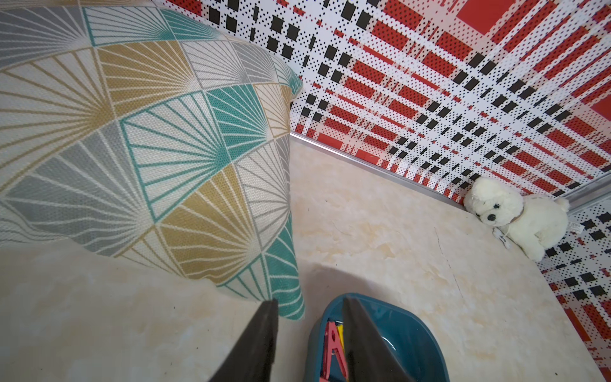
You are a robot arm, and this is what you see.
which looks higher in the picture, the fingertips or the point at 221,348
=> the fingertips
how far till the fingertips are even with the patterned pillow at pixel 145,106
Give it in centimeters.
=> 11.3 centimeters
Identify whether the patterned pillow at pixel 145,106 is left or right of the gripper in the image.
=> left
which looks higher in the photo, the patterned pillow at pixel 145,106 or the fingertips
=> the patterned pillow at pixel 145,106
